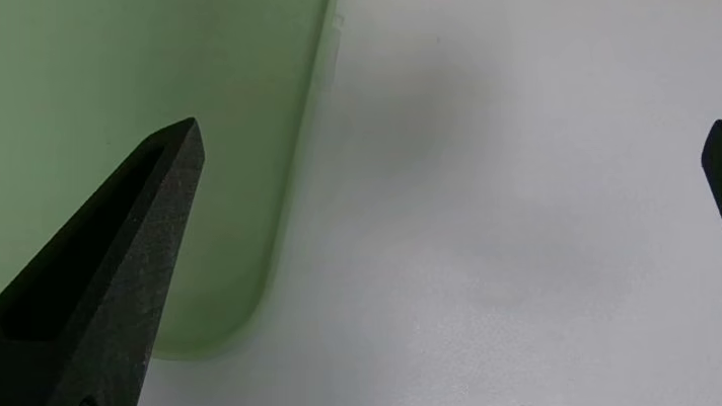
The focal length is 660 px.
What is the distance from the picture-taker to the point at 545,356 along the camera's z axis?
0.254 m

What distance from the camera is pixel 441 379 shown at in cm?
25.3

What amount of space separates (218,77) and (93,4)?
0.186ft

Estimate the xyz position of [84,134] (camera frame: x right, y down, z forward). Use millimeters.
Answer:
(-105, -27, 256)

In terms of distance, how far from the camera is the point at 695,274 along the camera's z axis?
0.255m

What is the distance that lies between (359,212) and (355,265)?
0.81 inches

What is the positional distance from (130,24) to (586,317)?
21.1cm

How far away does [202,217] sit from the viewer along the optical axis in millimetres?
255

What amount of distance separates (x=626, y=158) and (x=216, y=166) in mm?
161

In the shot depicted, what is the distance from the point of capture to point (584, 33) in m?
0.260

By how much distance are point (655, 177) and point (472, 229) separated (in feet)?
0.253

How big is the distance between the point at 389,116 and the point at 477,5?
58mm

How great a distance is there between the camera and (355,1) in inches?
10.24

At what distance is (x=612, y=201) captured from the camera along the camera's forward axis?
0.257 m

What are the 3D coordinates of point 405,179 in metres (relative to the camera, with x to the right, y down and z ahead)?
(0.017, -0.009, 0.257)

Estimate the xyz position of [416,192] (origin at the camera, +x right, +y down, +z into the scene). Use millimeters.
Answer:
(22, -4, 257)

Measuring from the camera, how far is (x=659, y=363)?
254 mm

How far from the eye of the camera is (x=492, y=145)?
258 mm
